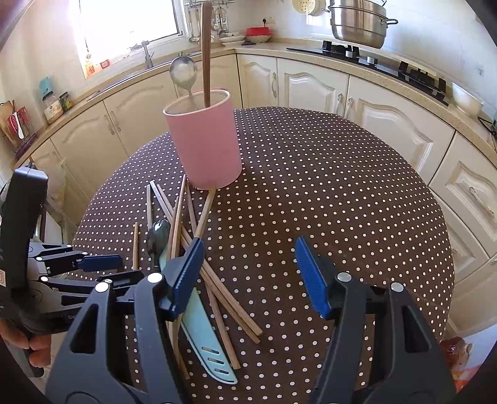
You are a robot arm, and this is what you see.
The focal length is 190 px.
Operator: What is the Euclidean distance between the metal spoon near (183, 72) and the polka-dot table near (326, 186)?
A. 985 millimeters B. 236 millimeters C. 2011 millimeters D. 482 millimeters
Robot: B
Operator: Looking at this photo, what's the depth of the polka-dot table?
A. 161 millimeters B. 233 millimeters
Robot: B
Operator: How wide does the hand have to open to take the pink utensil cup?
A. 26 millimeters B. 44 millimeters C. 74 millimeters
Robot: C
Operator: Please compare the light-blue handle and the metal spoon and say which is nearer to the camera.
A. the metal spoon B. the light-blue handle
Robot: B
